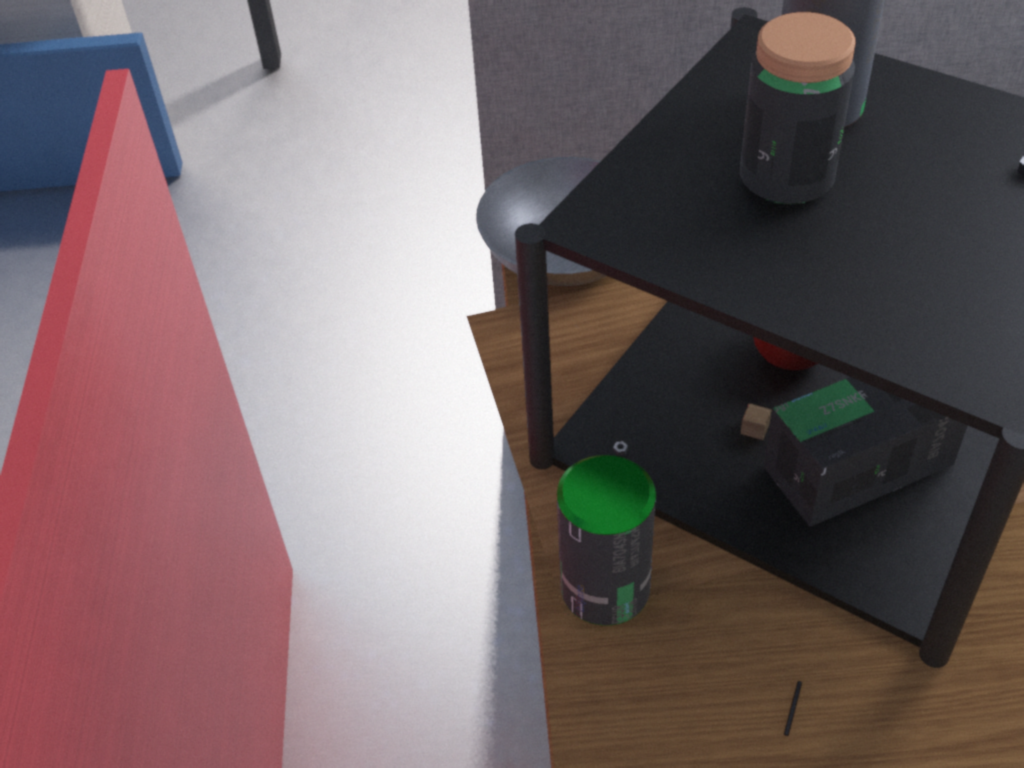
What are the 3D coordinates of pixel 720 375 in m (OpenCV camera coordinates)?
(0.175, -0.007, 1.037)

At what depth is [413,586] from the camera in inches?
65.00

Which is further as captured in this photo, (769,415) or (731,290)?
(769,415)

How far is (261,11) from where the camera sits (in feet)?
7.86

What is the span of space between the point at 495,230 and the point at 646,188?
0.33m

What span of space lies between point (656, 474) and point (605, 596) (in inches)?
5.64

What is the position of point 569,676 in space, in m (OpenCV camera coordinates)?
(0.040, 0.206, 0.868)

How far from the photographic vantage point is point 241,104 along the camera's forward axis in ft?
7.93

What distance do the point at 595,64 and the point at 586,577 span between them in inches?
28.77

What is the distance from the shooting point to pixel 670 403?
1.02m

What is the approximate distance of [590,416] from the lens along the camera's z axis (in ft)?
3.33

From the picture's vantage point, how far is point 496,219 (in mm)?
1159

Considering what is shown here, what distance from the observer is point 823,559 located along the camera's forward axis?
910 mm

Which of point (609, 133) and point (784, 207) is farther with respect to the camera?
point (609, 133)

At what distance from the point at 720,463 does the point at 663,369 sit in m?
0.11

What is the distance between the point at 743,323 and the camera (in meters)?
0.76

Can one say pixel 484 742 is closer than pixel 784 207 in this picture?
No
